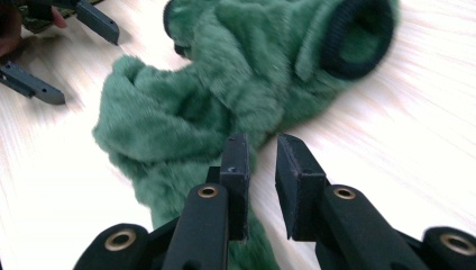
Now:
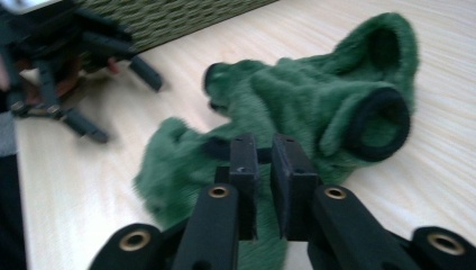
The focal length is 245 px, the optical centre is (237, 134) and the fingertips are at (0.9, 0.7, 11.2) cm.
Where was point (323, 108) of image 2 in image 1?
[296, 24]
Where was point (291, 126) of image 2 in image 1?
[262, 51]
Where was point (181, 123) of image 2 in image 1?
[135, 59]
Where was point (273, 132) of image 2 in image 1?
[243, 62]
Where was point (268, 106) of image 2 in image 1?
[236, 36]
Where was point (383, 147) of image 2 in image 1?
[365, 63]
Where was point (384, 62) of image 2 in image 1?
out of view
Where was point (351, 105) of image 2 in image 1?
[326, 14]
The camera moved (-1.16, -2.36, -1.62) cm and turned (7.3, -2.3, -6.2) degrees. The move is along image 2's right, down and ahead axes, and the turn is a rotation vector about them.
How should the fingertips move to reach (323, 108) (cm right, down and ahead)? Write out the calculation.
Match in image 1: (296, 24)
Lens distortion: small
With the camera's turn undone = (296, 24) rotated by (-7.3, 2.3, 6.2) degrees = (313, 66)
Parallax in y = 66 - 108 = -42 px
Pixels from centre = 66 - 134 = -68 px
Depth = (focal length * move down - pixels from centre * move ahead) / parallax = (245 * (-2.36) - (-68) * (-1.62)) / (-42) = (-578.2 - 110.16) / (-42) = -688.36 / (-42) = 16.4 cm
Right of the camera = (x - centre x) * depth / focal length = (323 - 237) * 16.4 / 245 = 5.8 cm
Down from the camera = (y - centre y) * depth / focal length = (108 - 134) * 16.4 / 245 = -1.7 cm
Offset = (right, down, depth) - fingertips = (5.8, -1.7, 16.4) - (0.9, 0.7, 11.2) = (4.9, -2.4, 5.2) cm
Is that point where the fingertips would close? no
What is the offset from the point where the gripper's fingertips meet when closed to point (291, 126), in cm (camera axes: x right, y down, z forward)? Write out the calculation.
Match in image 1: (262, 51)
Lens distortion: small
With the camera's turn undone = (262, 51) rotated by (-7.3, 2.3, 6.2) degrees = (278, 88)
Parallax in y = 88 - 126 = -38 px
Pixels from centre = 88 - 134 = -46 px
Depth = (focal length * move down - pixels from centre * move ahead) / parallax = (245 * (-2.36) - (-46) * (-1.62)) / (-38) = (-578.2 - 74.52) / (-38) = -652.72 / (-38) = 17.2 cm
Right of the camera = (x - centre x) * depth / focal length = (291 - 237) * 17.2 / 245 = 3.8 cm
Down from the camera = (y - centre y) * depth / focal length = (126 - 134) * 17.2 / 245 = -0.6 cm
Offset = (right, down, depth) - fingertips = (3.8, -0.6, 17.2) - (0.9, 0.7, 11.2) = (2.9, -1.3, 6.0) cm
Is that point where the fingertips would close? no
